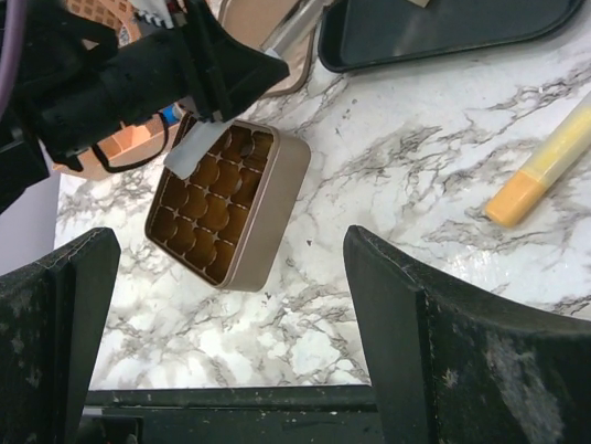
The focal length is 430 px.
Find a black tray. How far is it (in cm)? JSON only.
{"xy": [503, 1], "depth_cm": 37.1}
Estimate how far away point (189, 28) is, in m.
0.32
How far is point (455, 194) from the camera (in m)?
0.36
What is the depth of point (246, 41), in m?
0.61
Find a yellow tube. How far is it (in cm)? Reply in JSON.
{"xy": [575, 135], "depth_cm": 30.2}
